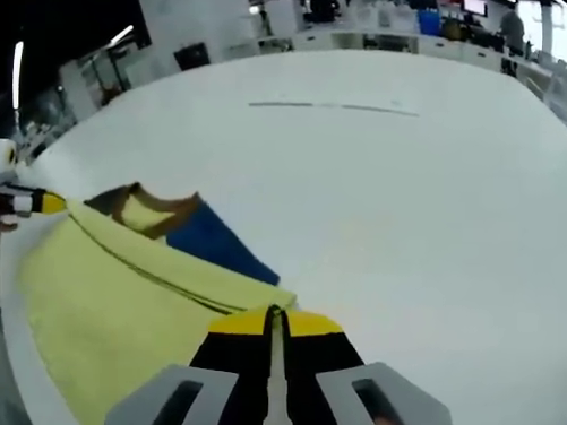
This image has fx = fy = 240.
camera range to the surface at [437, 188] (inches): 7.2
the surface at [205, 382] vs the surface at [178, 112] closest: surface at [205, 382]
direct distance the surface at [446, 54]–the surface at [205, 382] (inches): 90.5
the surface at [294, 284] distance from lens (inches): 5.8
